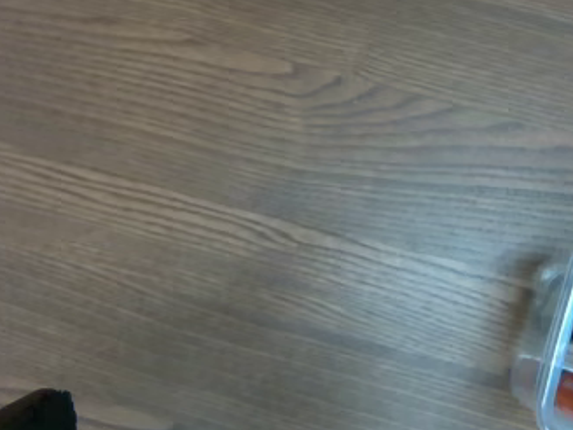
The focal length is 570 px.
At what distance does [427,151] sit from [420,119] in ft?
0.084

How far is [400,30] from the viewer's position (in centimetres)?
44.7

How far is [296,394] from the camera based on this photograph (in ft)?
1.347

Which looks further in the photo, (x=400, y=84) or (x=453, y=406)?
(x=400, y=84)

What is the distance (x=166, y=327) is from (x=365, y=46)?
264 mm

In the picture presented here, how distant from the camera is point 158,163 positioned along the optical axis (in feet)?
1.464

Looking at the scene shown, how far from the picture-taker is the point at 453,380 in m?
0.402

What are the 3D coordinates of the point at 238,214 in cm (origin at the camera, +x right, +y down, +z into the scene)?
(-3.5, -0.1, 43.5)

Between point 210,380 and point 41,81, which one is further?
point 41,81

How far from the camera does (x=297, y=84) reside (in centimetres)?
44.7

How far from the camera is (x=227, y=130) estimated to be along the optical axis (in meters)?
0.446

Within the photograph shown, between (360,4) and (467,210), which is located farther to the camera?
(360,4)

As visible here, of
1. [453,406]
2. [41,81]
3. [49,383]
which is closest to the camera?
[453,406]

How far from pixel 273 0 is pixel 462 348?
0.308 meters

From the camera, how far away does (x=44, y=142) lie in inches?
17.98

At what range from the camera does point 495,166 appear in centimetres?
42.3

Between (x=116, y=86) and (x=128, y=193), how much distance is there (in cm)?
8.6

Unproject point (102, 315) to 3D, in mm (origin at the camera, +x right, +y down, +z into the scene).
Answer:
(-134, 74, 432)

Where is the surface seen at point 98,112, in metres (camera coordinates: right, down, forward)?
(-0.144, -0.079, 0.457)

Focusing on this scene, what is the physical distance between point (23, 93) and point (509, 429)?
0.447 meters

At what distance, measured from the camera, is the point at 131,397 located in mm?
421

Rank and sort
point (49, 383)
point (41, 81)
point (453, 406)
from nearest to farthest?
point (453, 406)
point (49, 383)
point (41, 81)

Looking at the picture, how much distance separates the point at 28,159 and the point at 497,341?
380mm
